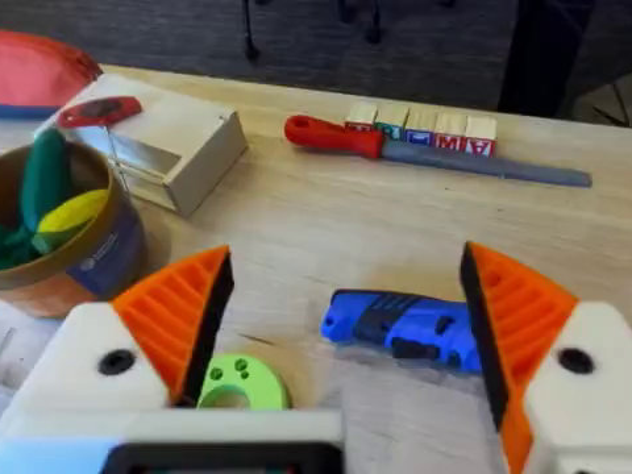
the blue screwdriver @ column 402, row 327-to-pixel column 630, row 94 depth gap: 1190 mm
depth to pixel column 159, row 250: 466 mm
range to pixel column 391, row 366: 372 mm
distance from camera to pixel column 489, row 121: 472 mm
